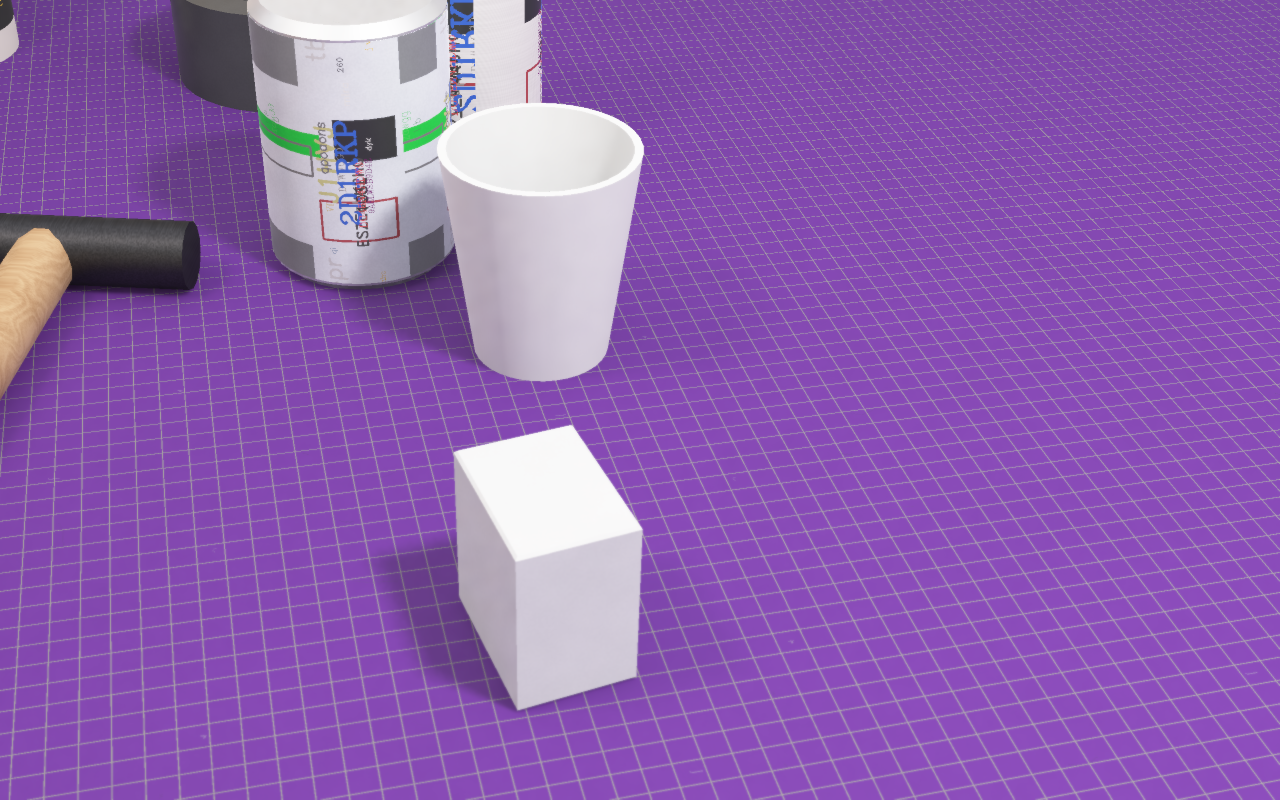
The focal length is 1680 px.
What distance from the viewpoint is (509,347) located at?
60.8 centimetres

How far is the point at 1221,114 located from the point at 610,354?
373 millimetres

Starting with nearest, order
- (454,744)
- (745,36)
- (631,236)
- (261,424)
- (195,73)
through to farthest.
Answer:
(454,744) < (261,424) < (631,236) < (195,73) < (745,36)

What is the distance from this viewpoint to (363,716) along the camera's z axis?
1.562ft

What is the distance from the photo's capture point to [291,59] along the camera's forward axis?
23.96 inches

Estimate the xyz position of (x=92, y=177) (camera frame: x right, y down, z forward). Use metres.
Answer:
(-0.238, -0.097, 0.734)

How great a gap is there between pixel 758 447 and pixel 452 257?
172 mm

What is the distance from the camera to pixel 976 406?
2.007 feet

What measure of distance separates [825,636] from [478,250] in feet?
0.600

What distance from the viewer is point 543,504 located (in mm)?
466

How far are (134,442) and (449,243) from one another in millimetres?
160

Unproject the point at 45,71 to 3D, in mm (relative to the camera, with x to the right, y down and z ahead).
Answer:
(-290, -160, 821)

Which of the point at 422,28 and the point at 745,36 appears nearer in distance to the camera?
the point at 422,28

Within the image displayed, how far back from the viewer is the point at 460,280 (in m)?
0.673

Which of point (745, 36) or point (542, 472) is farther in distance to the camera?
point (745, 36)

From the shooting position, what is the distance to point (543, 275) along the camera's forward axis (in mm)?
583

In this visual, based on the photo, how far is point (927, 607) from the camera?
522 millimetres

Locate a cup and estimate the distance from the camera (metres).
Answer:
(540, 240), 0.573 metres
